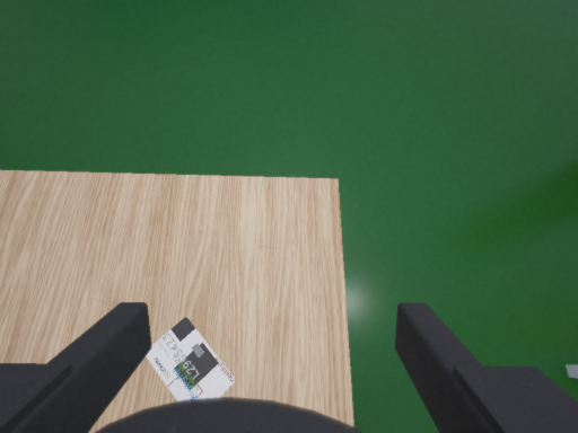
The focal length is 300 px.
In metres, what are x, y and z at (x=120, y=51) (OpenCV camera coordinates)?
(-0.846, -0.829, 1.493)

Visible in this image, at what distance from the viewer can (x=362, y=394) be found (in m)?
1.012

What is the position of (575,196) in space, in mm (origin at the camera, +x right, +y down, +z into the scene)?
(1279, -88, 1331)

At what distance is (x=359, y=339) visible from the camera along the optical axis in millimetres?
1072

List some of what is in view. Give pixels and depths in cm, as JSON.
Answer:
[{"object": "card", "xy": [189, 364], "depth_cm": 30.9}]

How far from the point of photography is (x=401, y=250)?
1.199 m

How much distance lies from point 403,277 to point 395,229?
7.83 inches

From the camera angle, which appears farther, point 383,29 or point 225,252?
point 383,29

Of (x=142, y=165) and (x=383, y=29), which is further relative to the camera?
(x=383, y=29)

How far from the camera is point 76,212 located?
0.361 m

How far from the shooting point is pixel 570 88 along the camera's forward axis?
156.4 centimetres

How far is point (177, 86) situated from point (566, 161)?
187.2 cm

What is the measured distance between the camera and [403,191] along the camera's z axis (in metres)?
1.296

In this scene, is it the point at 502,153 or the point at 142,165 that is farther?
the point at 502,153

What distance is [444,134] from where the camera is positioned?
1.415m

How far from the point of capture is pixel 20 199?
0.364m

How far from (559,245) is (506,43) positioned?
1.166 meters

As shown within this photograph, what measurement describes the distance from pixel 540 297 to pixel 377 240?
65.8 centimetres
